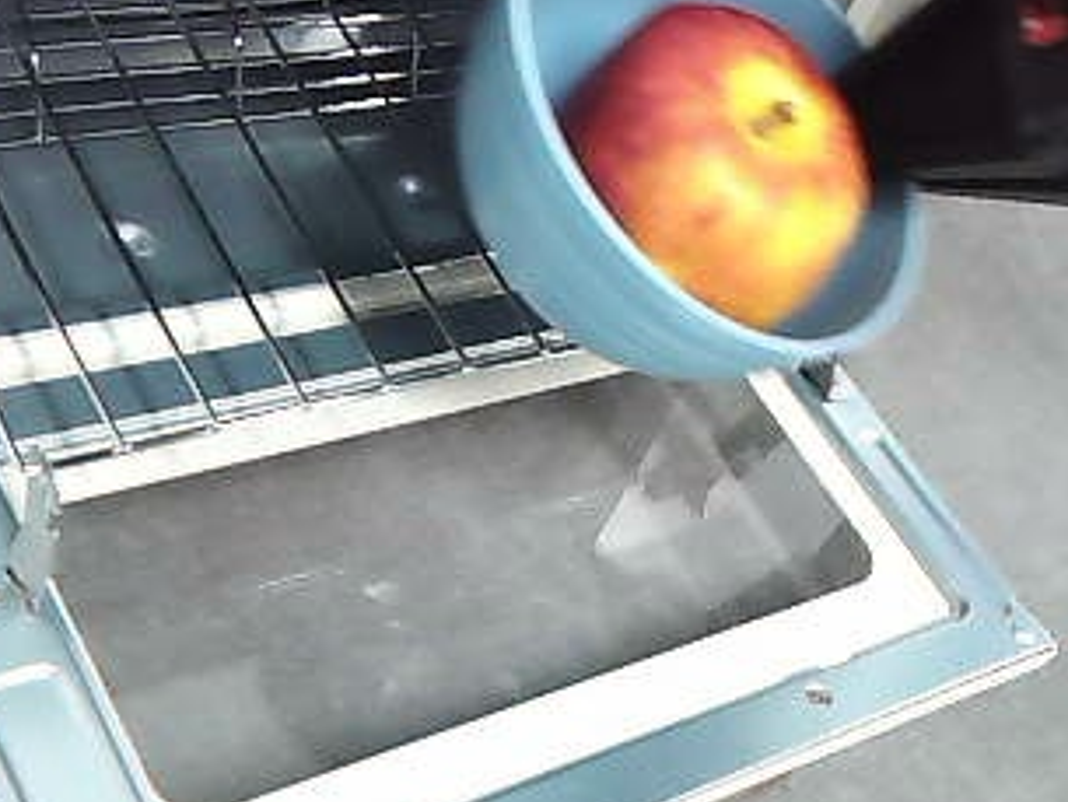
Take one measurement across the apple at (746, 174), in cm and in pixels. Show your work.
Physical span ≈ 7.6 cm
Edges: (618, 46), (836, 264)
Apparent span = sqrt((836 - 618)^2 + (264 - 46)^2) = 308 px
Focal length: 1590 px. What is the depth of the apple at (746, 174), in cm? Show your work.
Depth = focal length * physical span / apparent span = 1590 * 7.6 / 308 = 39.2 cm
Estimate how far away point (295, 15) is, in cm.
54.2
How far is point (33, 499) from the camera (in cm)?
36.1
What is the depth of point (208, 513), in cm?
44.8
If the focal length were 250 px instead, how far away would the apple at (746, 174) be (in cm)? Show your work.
Depth = focal length * physical span / apparent span = 250 * 7.6 / 308 = 6.2 cm
